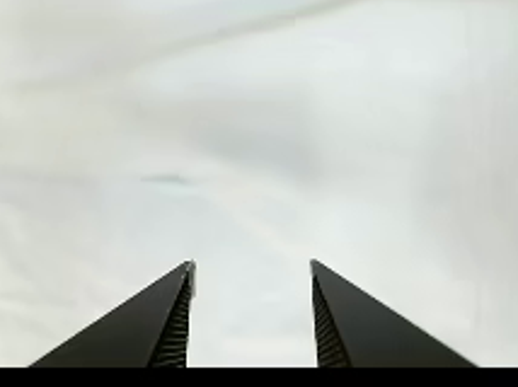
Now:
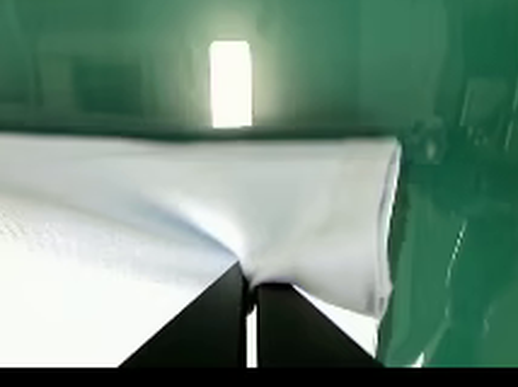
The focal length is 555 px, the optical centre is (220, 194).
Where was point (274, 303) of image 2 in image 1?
on the gripper
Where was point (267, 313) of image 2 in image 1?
on the gripper
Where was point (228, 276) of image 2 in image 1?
on the gripper
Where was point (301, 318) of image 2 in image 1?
on the gripper
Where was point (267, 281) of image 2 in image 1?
on the gripper
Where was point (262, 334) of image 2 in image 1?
on the gripper
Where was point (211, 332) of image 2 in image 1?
on the gripper
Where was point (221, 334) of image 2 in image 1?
on the gripper
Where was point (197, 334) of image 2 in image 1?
on the gripper
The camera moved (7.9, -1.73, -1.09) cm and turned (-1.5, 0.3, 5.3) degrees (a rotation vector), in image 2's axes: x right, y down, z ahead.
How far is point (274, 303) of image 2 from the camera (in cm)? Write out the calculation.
In image 1: it moves with the camera, so can't triangulate
Estimated depth ≈ 13.3 cm
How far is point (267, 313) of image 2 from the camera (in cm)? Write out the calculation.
In image 1: it moves with the camera, so can't triangulate
Estimated depth ≈ 12.9 cm
